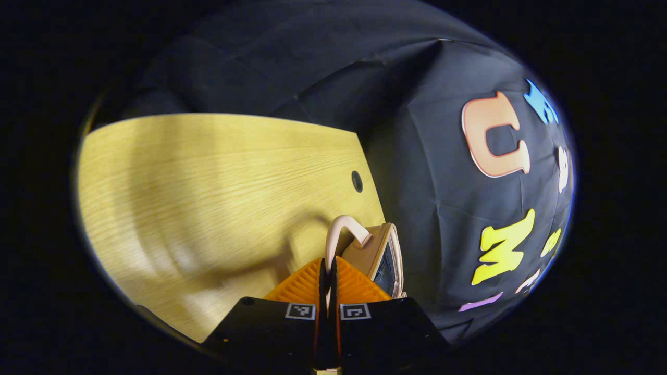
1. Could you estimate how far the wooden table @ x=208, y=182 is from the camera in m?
Close to 0.114 metres.
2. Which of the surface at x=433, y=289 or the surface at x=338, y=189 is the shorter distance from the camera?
The surface at x=338, y=189 is nearer.
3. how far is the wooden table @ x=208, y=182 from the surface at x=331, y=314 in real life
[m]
Around 0.143 metres.
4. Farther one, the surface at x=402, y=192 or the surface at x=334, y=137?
I'd go with the surface at x=402, y=192.
